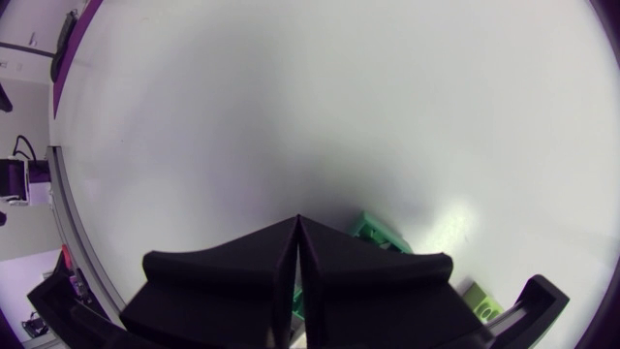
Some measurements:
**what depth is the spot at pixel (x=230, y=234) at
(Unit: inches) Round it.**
About 5 inches

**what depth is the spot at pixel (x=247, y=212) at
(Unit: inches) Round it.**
About 5 inches

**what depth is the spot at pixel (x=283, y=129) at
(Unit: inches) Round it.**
About 5 inches

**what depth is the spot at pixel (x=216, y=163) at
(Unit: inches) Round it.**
About 5 inches

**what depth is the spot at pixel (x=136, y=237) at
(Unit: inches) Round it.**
About 6 inches

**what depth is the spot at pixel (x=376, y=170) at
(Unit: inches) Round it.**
About 4 inches

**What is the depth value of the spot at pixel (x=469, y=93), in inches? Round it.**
About 4 inches

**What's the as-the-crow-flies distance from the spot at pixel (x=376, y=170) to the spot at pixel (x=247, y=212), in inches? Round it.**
About 3 inches

